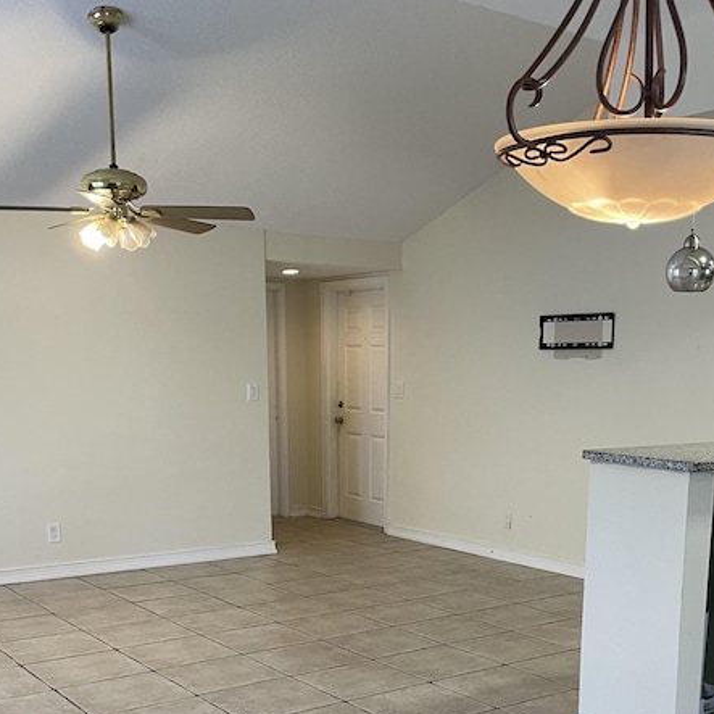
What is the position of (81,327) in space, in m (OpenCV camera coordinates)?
(-1.71, -0.18, 5.55)

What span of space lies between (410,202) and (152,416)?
7.52ft

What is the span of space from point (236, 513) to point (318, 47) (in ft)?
10.7

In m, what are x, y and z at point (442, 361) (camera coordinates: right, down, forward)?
(0.63, 0.04, 6.44)

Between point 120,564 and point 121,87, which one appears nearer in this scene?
point 121,87

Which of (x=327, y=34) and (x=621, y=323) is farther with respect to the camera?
(x=621, y=323)

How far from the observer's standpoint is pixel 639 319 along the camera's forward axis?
512 cm

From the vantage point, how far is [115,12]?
12.0ft

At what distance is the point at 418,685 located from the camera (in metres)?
3.64

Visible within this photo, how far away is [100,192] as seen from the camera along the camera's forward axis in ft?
11.7

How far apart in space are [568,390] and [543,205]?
4.02 ft

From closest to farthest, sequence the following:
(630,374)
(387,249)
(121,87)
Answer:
(121,87)
(630,374)
(387,249)

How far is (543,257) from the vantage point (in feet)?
18.7

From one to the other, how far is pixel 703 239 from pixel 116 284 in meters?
3.55

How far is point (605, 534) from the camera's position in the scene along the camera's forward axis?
2996 mm

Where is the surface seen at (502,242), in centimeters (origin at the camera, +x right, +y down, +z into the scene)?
(100, -78, 600)

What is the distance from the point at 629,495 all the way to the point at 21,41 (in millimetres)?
3104

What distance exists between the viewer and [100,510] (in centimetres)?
564

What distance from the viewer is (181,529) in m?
5.93

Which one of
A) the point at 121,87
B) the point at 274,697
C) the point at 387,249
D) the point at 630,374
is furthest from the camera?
the point at 387,249

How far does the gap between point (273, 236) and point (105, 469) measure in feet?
6.39

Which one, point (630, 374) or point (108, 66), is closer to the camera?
point (108, 66)

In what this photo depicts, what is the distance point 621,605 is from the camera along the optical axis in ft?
9.65
